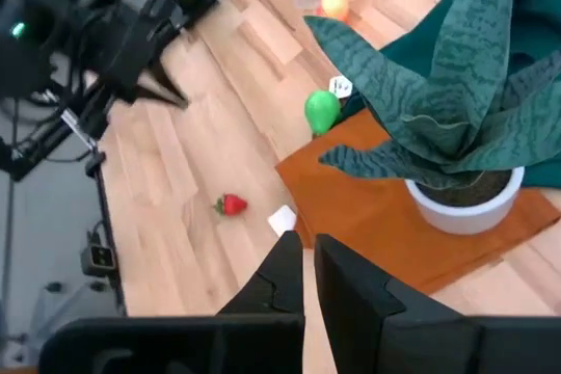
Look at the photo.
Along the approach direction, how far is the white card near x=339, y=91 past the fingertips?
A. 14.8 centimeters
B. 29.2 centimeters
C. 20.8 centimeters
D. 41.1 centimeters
D. 41.1 centimeters
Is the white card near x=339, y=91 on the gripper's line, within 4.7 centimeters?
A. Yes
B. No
B. No
